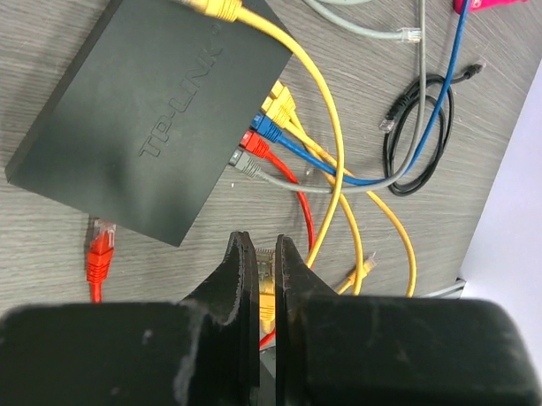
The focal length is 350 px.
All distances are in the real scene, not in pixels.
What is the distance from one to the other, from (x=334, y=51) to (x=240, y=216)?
6.21 inches

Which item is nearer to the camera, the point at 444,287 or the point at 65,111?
the point at 65,111

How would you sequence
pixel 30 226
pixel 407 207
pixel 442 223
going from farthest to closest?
pixel 442 223 → pixel 407 207 → pixel 30 226

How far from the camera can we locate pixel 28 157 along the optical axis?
0.16 metres

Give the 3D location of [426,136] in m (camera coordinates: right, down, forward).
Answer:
(0.178, -0.076, 0.395)

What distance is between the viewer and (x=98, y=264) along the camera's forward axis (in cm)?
20.6

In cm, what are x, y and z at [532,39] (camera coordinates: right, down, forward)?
(42.1, -26.3, 54.9)

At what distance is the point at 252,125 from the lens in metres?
0.24

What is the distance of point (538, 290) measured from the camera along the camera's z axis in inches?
24.57

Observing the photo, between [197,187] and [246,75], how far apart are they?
7.6cm

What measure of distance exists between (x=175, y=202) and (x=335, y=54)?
18.5 centimetres

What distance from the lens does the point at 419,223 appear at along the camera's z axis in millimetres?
500

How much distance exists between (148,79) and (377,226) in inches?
12.85

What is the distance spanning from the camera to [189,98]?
197mm

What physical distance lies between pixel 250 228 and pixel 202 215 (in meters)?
0.05

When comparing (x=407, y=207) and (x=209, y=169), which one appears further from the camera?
(x=407, y=207)

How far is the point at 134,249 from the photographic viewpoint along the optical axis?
233 millimetres

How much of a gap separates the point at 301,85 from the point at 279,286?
0.22 metres

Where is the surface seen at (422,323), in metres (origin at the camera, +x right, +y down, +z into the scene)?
(0.015, 0.012, 0.033)

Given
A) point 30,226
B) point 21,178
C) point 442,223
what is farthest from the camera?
point 442,223

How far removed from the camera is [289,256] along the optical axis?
0.11 metres

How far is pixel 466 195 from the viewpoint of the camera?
0.58m
